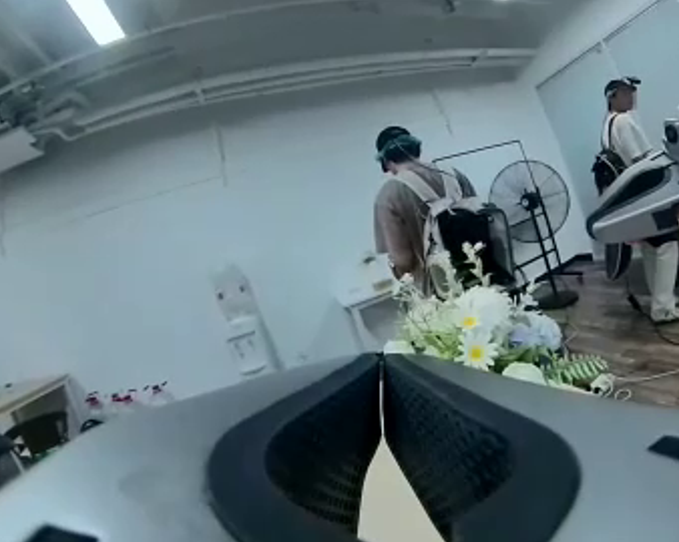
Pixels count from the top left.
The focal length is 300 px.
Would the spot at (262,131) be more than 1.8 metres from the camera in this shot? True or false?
true

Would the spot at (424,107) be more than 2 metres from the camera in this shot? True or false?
true

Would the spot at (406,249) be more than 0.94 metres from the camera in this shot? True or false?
true

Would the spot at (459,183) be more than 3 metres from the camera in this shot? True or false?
false

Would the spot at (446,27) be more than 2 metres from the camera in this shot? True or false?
true

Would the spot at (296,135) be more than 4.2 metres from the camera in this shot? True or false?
false

